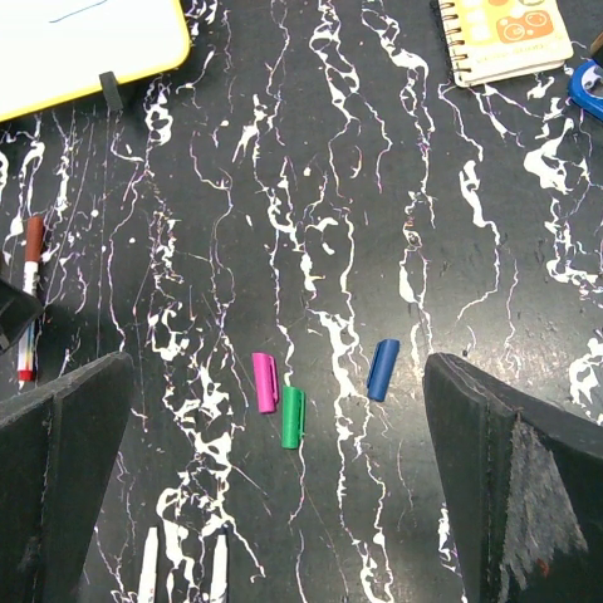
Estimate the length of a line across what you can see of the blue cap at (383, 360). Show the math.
Actual size ≈ 4.0 cm
Endpoints: (373, 398), (389, 340)
Size in the image = √((389 - 373)² + (398 - 340)²) = 60 px
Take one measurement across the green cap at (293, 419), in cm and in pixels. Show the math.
Actual size ≈ 4.1 cm
Endpoints: (293, 449), (294, 387)
Size in the image = √((294 - 293)² + (449 - 387)²) = 62 px
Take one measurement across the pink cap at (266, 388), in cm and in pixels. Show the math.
Actual size ≈ 4.1 cm
Endpoints: (263, 353), (269, 412)
Size in the image = √((269 - 263)² + (412 - 353)²) = 59 px
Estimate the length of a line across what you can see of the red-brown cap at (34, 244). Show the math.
Actual size ≈ 4.0 cm
Endpoints: (33, 260), (36, 216)
Size in the image = √((36 - 33)² + (260 - 216)²) = 44 px
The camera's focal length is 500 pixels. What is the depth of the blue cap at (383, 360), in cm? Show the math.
Depth = focal length × actual size / size in the image = 500 × 4.0 / 60 = 33.3 cm
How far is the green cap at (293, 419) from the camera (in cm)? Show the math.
Depth = focal length × actual size / size in the image = 500 × 4.1 / 62 = 33.1 cm
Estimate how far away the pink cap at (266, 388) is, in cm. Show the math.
Depth = focal length × actual size / size in the image = 500 × 4.1 / 59 = 34.7 cm
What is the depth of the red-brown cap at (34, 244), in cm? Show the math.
Depth = focal length × actual size / size in the image = 500 × 4.0 / 44 = 45.5 cm
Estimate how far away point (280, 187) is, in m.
0.39
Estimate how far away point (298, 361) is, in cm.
35.1
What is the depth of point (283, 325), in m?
0.36
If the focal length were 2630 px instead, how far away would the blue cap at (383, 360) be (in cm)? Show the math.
Depth = focal length × actual size / size in the image = 2630 × 4.0 / 60 = 175.3 cm
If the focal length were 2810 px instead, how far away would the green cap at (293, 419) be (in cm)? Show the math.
Depth = focal length × actual size / size in the image = 2810 × 4.1 / 62 = 185.8 cm
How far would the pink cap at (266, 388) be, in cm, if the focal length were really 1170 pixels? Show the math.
Depth = focal length × actual size / size in the image = 1170 × 4.1 / 59 = 81.3 cm
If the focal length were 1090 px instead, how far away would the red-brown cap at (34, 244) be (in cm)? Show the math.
Depth = focal length × actual size / size in the image = 1090 × 4.0 / 44 = 99.1 cm
